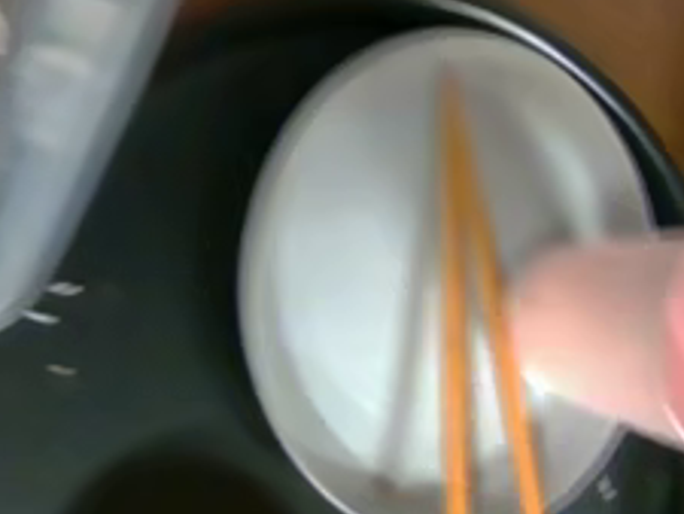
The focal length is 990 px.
[INFO] estimated depth of the point at (x=396, y=62): 0.361 m
[INFO] depth reading for the point at (x=560, y=123): 0.408 m
[INFO] the point at (x=509, y=287) or the point at (x=676, y=406) in front: the point at (x=676, y=406)
[INFO] the point at (x=162, y=506) camera depth: 0.332 m
[INFO] range to the point at (x=314, y=144): 0.351 m
[INFO] the point at (x=354, y=50) observed depth: 0.364 m
[INFO] the point at (x=560, y=123) → the point at (x=354, y=50) length: 0.097 m
